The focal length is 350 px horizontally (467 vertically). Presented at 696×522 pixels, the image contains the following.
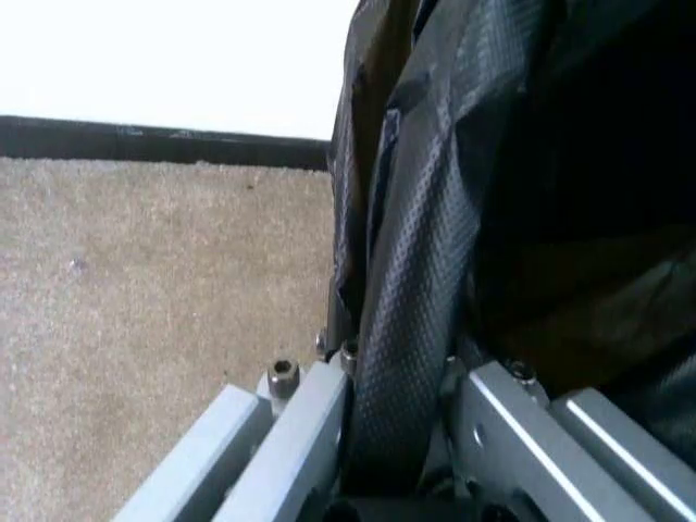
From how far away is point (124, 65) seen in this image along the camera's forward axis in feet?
1.356

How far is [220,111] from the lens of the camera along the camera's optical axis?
0.483 metres

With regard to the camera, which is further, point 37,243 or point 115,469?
point 37,243

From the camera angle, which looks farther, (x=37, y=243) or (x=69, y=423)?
(x=37, y=243)

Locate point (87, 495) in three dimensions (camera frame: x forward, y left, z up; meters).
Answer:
(0.385, 0.283, -0.194)

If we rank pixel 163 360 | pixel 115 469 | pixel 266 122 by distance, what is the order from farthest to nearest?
pixel 266 122 > pixel 163 360 > pixel 115 469

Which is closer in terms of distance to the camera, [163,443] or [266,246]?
[163,443]

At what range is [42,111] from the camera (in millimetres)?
444

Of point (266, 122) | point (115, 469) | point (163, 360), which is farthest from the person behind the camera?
point (266, 122)

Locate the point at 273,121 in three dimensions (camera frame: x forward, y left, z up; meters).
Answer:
(0.509, 0.103, 0.152)

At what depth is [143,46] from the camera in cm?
39.8

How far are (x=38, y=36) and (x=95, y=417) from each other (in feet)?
1.055

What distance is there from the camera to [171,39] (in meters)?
0.398

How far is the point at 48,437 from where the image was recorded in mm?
394

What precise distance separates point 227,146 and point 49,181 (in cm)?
24.0

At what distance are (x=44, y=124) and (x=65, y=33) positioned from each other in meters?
0.130

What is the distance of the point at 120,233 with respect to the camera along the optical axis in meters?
0.483

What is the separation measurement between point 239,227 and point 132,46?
0.701 ft

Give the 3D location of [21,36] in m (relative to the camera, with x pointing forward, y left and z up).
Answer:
(0.373, 0.343, 0.179)

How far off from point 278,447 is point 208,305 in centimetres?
45.1

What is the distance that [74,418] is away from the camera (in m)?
0.405

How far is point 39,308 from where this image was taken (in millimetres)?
431

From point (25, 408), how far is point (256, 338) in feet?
0.852
